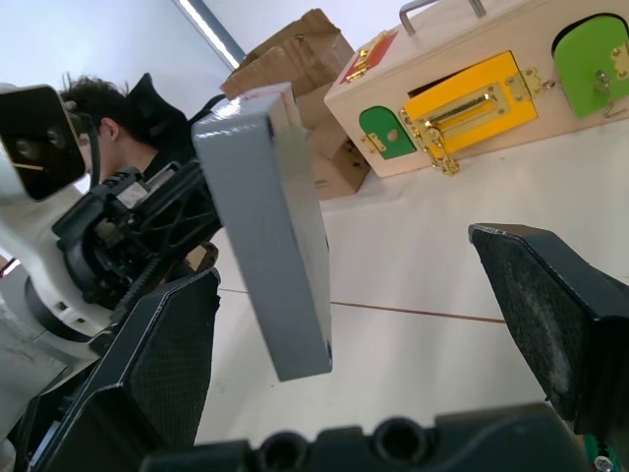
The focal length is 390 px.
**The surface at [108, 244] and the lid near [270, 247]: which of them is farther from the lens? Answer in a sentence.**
Between the lid near [270, 247] and the surface at [108, 244], the one that lies farther from the camera is the surface at [108, 244].

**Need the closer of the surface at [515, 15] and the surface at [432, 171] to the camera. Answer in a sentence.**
Between the surface at [515, 15] and the surface at [432, 171], the one more in the foreground is the surface at [515, 15].

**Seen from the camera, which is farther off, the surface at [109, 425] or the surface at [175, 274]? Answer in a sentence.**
In terms of distance to the camera, between the surface at [109, 425] and the surface at [175, 274] the larger belongs to the surface at [175, 274].

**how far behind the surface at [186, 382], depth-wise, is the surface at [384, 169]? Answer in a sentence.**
The camera's distance to the surface at [384, 169] is greater than its distance to the surface at [186, 382] by 382 mm.

